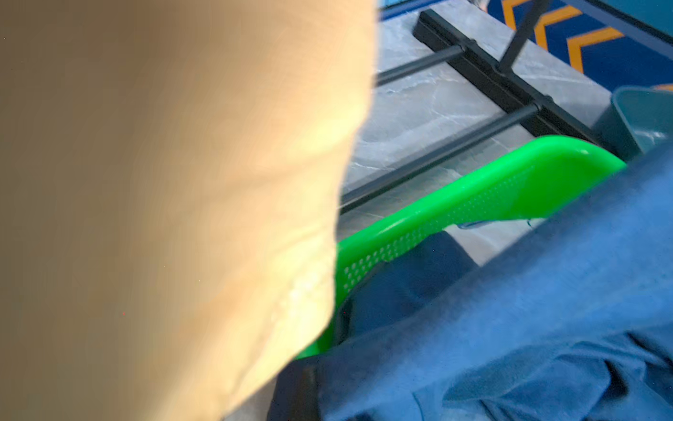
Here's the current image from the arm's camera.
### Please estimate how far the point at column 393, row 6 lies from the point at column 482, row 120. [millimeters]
From the point at column 393, row 6 to the point at column 482, row 120 it is 314 mm.

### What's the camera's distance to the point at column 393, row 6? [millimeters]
The distance between the lens and the point at column 393, row 6 is 648 mm.

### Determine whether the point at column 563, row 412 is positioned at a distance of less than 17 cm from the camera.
no

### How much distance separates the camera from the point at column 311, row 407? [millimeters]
From where the picture was taken, the point at column 311, row 407 is about 76 mm away.

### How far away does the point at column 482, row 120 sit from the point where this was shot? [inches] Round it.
The range from the camera to the point at column 482, row 120 is 20 in.

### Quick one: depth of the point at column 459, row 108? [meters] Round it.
Measured from the camera, the point at column 459, row 108 is 0.51 m away.

